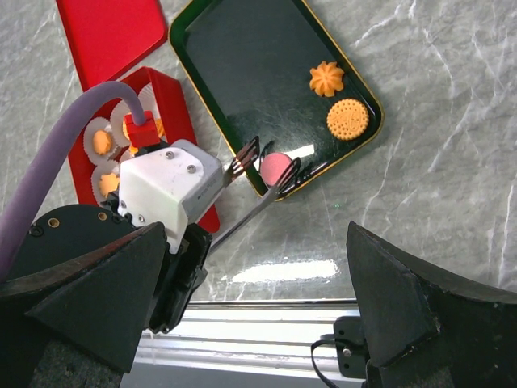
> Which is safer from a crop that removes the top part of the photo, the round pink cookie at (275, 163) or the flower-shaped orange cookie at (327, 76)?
The round pink cookie.
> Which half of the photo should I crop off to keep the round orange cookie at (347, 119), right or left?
Left.
